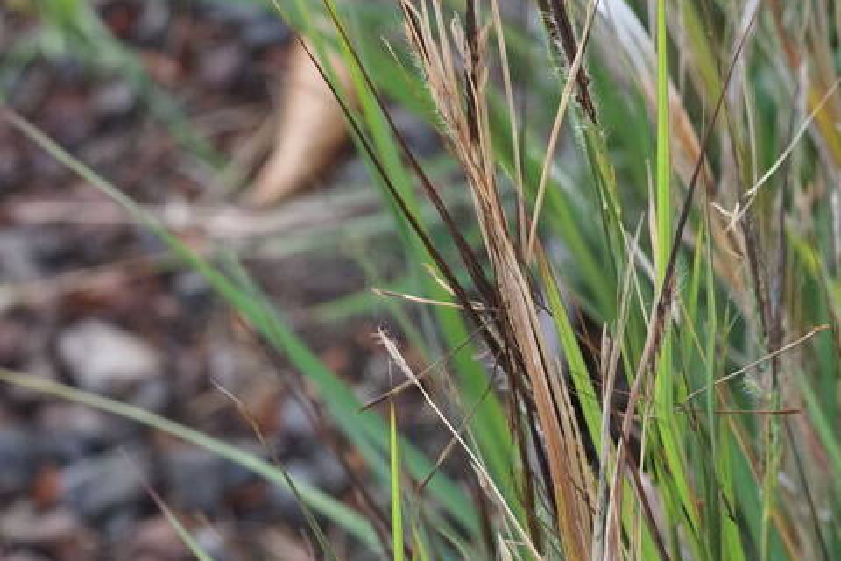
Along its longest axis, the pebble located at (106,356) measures 25 mm.
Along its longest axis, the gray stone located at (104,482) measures 20 mm.
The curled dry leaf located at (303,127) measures 18 mm across.
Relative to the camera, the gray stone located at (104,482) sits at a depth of 590 mm.
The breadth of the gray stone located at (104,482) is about 13 mm.
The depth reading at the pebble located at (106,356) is 621 mm.
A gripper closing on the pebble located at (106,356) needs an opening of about 16 mm.
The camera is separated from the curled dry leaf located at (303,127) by 652 mm.
